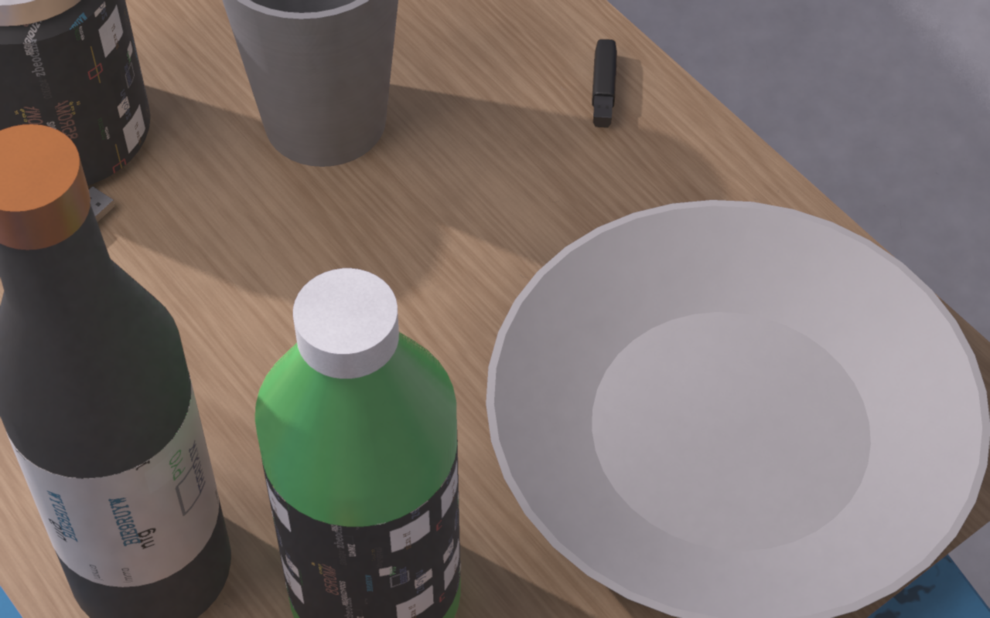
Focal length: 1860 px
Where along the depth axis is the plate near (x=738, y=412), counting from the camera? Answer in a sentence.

Measured from the camera, the plate near (x=738, y=412) is 72.2 centimeters away.

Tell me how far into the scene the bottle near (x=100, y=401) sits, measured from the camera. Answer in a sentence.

In camera coordinates, the bottle near (x=100, y=401) has a depth of 55.2 centimeters.

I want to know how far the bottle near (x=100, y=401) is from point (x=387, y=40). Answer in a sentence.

In the real scene, the bottle near (x=100, y=401) and point (x=387, y=40) are separated by 25.1 centimeters, point to point.

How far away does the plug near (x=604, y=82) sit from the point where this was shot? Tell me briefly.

The plug near (x=604, y=82) sits 81.0 centimeters from the camera.

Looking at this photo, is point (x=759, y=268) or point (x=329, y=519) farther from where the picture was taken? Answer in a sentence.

In terms of distance to the camera, between point (x=759, y=268) and point (x=329, y=519) the larger belongs to point (x=759, y=268).

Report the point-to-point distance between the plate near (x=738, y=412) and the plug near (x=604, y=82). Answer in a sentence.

Going straight from the plate near (x=738, y=412) to the plug near (x=604, y=82) covers 17.1 centimeters.

